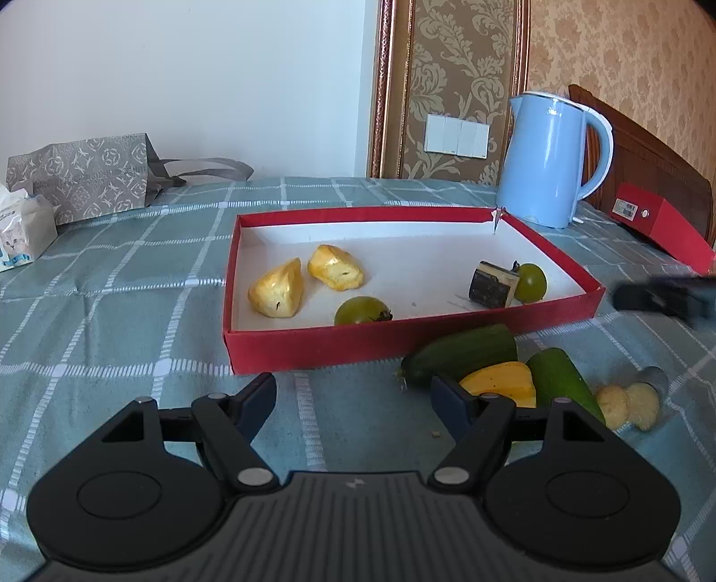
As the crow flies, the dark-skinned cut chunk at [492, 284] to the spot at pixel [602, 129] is 46.7 centimeters.
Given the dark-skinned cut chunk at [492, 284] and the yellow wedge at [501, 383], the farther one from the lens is the dark-skinned cut chunk.
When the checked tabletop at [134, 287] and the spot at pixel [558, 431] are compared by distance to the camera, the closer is the spot at pixel [558, 431].
